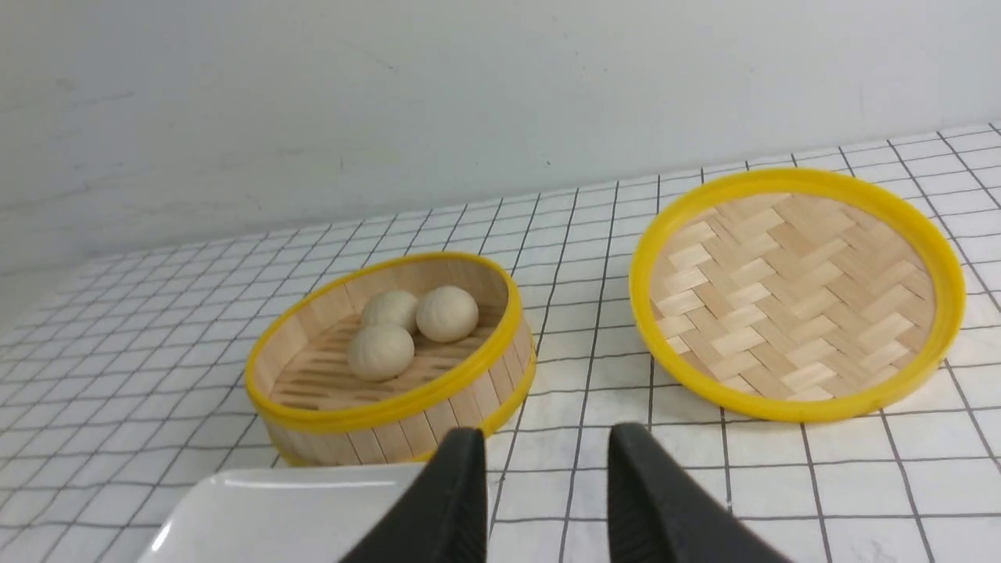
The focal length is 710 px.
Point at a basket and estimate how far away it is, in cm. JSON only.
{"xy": [342, 421], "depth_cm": 47.2}
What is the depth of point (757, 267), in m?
0.536
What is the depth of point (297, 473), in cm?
49.8
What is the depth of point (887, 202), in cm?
51.5
